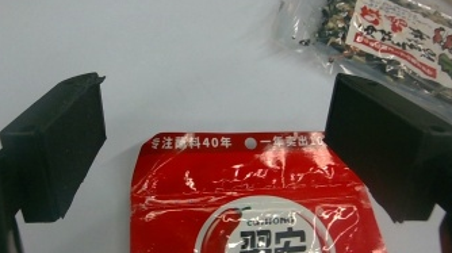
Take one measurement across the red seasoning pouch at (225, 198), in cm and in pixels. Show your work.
Real size: about 15.5 cm
Edges: (131, 198), (367, 198)
Apparent size = 367 - 131 = 236 px
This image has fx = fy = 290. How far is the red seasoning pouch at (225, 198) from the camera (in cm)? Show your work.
Distance = focal length * real size / apparent size = 290 * 15.5 / 236 = 19.0 cm
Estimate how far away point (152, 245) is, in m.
0.159
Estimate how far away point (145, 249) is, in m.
0.158
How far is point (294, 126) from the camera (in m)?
0.226
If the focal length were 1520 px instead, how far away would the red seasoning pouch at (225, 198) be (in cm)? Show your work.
Distance = focal length * real size / apparent size = 1520 * 15.5 / 236 = 99.8 cm
